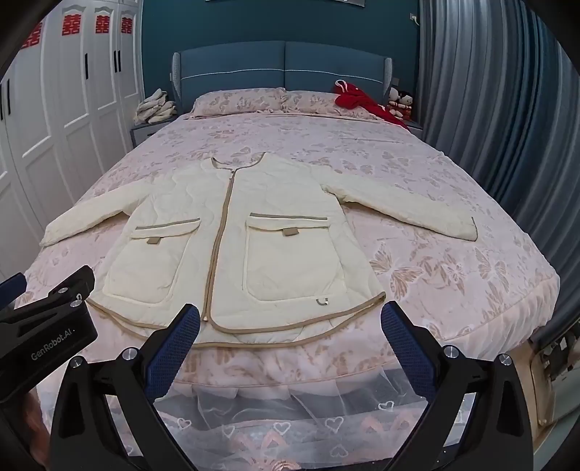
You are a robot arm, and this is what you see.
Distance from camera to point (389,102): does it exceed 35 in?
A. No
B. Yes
B
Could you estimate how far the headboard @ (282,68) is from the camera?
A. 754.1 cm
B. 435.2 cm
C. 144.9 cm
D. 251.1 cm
C
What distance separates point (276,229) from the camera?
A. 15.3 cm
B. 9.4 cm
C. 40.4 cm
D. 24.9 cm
C
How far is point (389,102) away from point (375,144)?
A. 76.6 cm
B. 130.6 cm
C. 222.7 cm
B
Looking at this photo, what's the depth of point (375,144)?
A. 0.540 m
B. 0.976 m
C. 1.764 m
B
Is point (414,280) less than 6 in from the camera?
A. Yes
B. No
B
